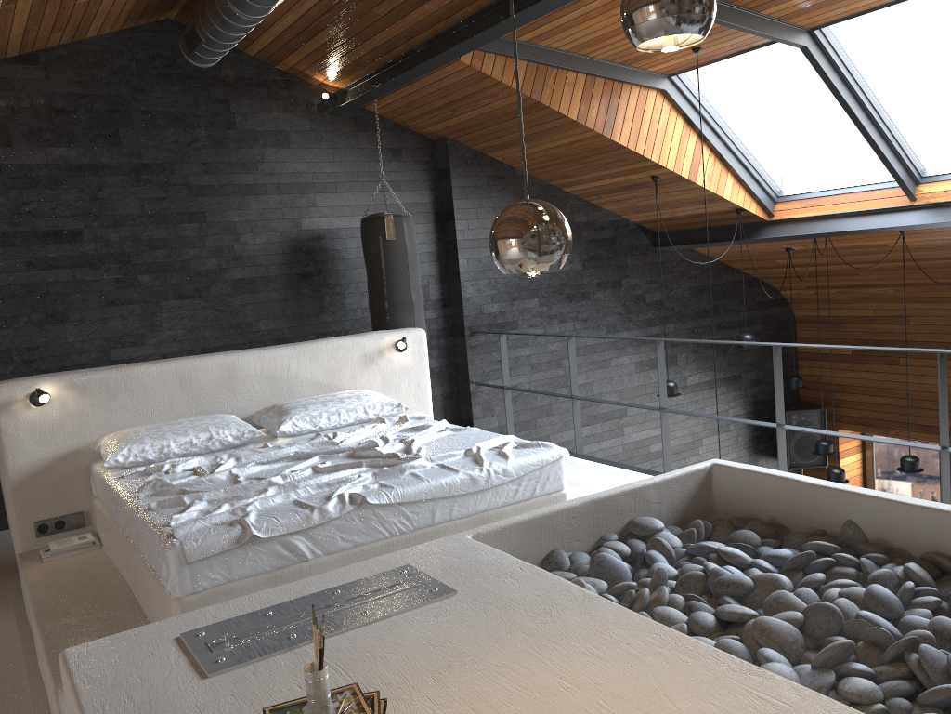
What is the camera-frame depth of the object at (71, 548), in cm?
430.4
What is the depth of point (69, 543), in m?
4.304
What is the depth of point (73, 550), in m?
4.301
